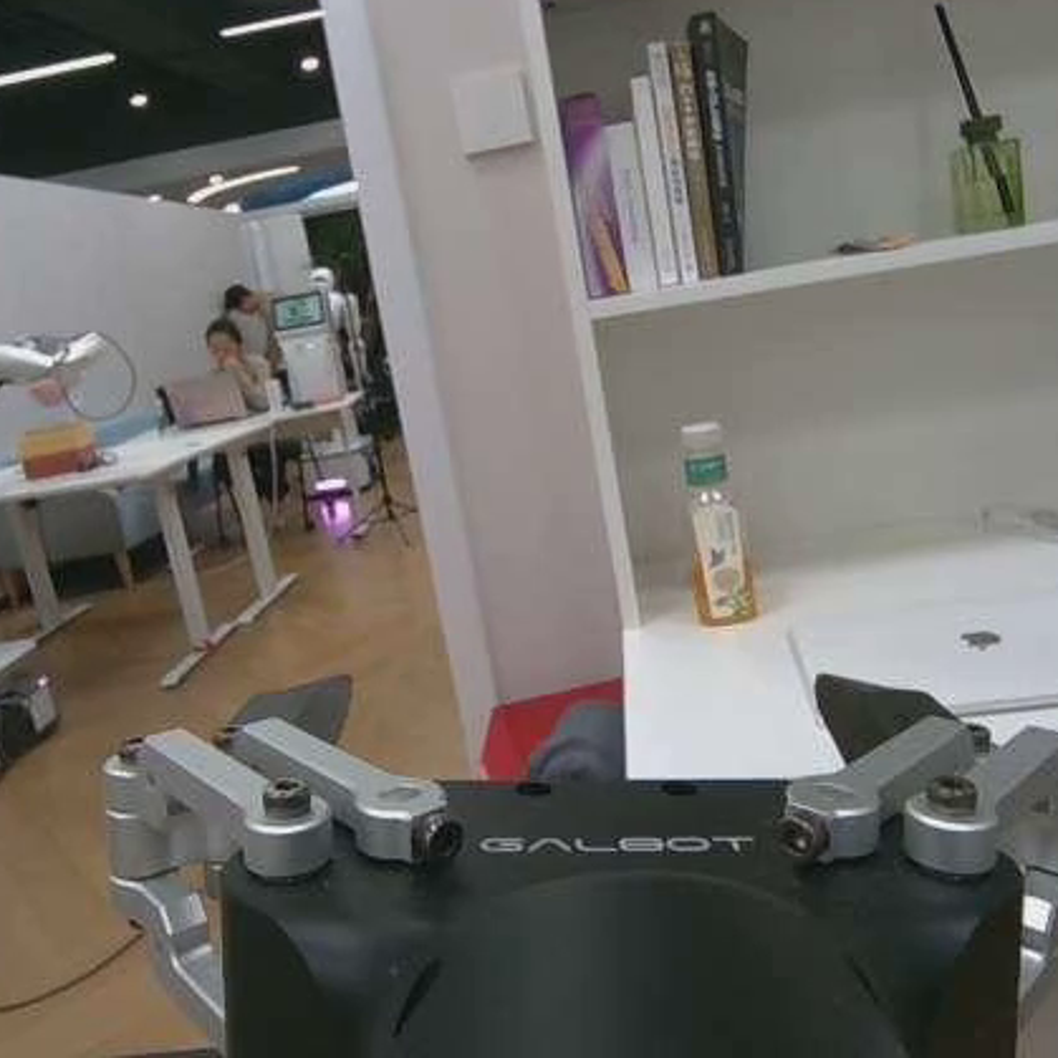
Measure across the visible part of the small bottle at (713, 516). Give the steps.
Physical span ≈ 20.4 cm
Edges: (701, 426), (729, 626)
Span in the image = √((729 - 701)² + (626 - 426)²) = 202 px
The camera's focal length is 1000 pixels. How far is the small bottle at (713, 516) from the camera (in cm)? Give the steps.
Distance from the camera = focal length × physical span / span in the image = 1000 × 20.4 / 202 = 101.0 cm
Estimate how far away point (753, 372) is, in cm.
121.3
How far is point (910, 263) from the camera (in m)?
0.948
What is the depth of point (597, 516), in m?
1.271
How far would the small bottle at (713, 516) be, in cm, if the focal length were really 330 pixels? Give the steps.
Distance from the camera = focal length × physical span / span in the image = 330 × 20.4 / 202 = 33.3 cm
